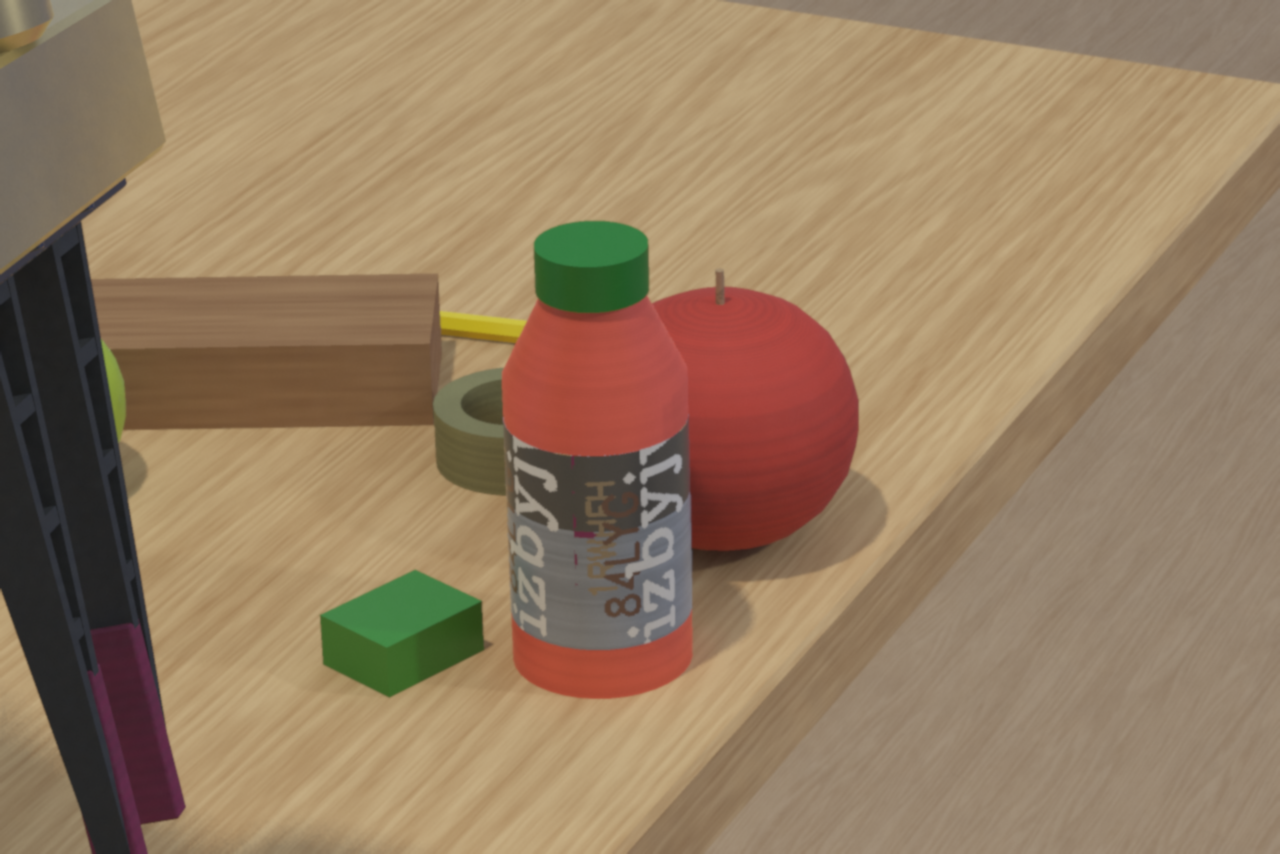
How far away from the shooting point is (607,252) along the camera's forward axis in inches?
42.64

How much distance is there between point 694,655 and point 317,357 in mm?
184

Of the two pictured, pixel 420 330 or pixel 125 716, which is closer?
pixel 125 716

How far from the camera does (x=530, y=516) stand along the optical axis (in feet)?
3.623

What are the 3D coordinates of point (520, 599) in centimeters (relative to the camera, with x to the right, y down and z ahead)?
(-3.2, 4.6, 112.1)

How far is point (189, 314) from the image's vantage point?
128.1cm

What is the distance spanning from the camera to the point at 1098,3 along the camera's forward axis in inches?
159.11

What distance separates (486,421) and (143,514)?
10.8 centimetres

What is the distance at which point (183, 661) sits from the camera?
1.144 meters

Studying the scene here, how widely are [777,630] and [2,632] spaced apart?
0.702ft

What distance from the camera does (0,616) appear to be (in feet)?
3.835

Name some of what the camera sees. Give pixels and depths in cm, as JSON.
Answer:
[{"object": "block", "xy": [274, 350], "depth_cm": 126.0}]

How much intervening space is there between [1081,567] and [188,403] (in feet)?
5.943

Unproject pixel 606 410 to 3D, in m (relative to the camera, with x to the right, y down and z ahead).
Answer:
(-0.009, -0.004, 1.083)

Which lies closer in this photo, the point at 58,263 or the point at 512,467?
the point at 58,263

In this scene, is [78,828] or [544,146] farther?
[544,146]

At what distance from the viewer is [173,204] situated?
1.428 metres

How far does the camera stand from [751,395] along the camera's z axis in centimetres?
115.2
